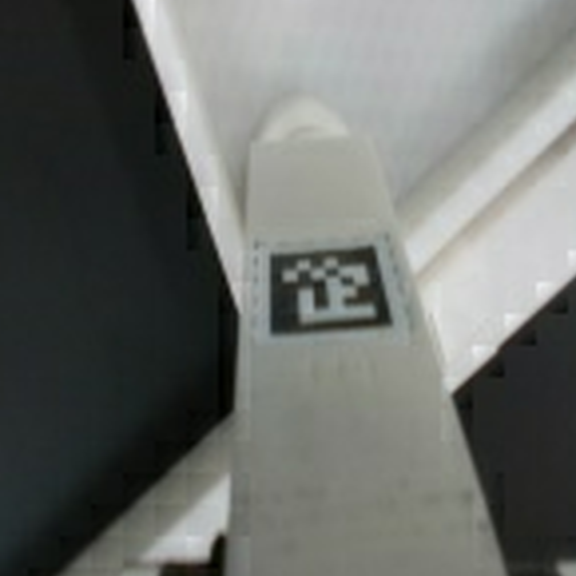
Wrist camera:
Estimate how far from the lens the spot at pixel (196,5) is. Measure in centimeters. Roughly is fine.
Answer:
19 centimeters
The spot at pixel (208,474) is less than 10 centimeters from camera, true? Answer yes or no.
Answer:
No
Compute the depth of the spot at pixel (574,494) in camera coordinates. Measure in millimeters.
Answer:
225 millimeters
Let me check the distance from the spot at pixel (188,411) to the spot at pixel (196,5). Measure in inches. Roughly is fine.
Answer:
3 inches
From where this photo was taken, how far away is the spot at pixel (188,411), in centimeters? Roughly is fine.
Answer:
21 centimeters
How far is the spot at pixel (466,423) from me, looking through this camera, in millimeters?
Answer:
219 millimeters
